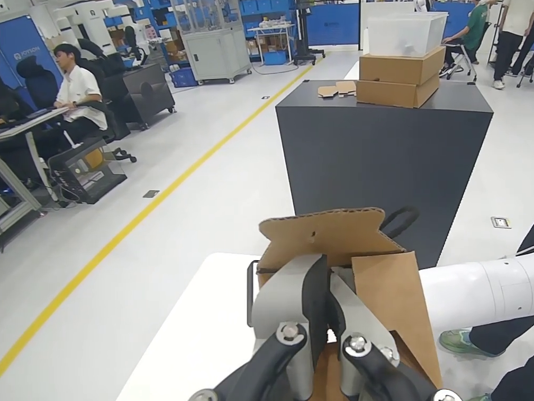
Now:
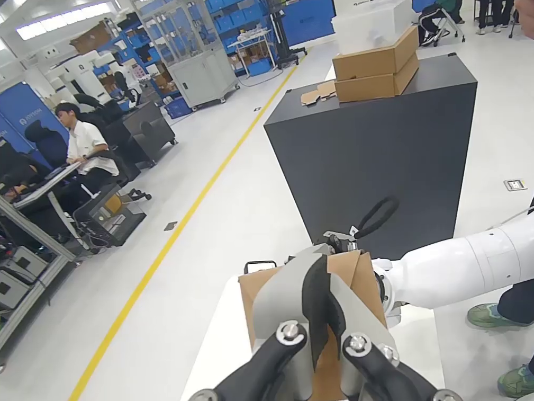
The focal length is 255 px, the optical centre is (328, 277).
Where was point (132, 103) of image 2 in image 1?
[137, 61]
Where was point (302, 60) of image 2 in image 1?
[320, 61]
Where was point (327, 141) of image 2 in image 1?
[336, 138]
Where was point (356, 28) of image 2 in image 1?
[389, 33]
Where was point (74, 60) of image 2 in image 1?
[86, 4]
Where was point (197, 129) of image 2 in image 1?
[199, 103]
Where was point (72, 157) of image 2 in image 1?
[61, 101]
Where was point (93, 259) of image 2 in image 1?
[59, 213]
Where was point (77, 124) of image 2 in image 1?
[74, 68]
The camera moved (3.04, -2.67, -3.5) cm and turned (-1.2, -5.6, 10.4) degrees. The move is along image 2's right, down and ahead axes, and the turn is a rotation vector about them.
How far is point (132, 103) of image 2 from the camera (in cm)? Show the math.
Match in image 1: (137, 61)
Lens distortion: too large to triangulate
Depth ≈ 369.1 cm
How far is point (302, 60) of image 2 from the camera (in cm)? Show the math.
Match in image 1: (320, 61)
Lens distortion: too large to triangulate
Depth ≈ 541.5 cm
